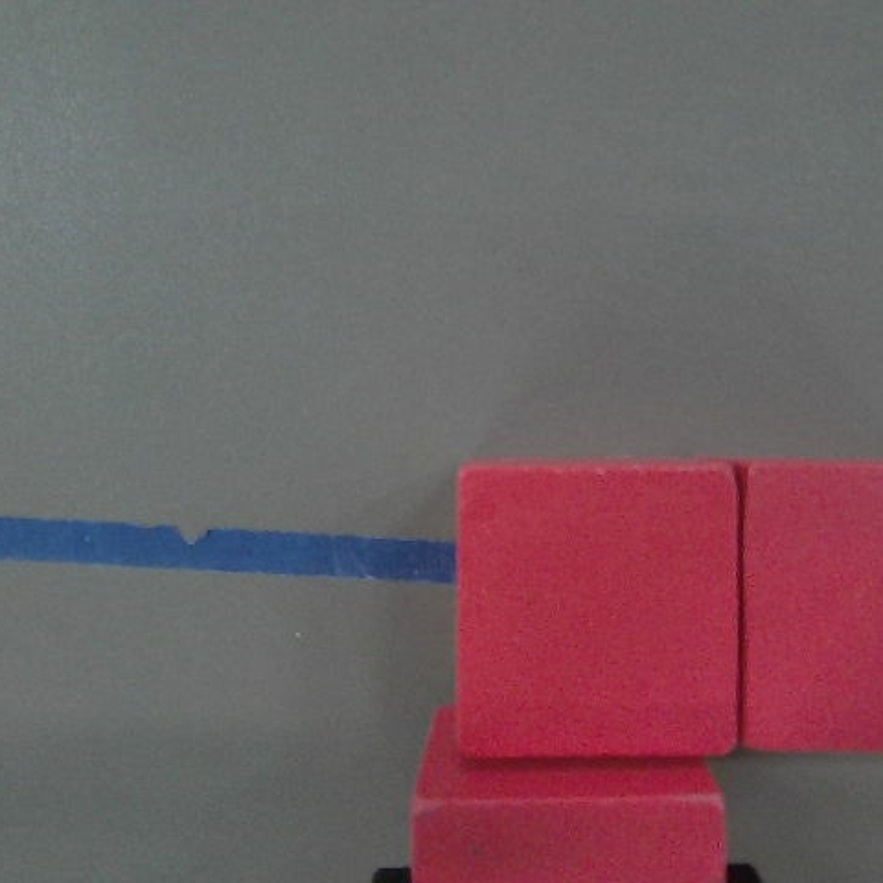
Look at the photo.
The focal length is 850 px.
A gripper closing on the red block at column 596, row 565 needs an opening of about 49 mm.
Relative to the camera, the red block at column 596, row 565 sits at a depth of 150 mm.
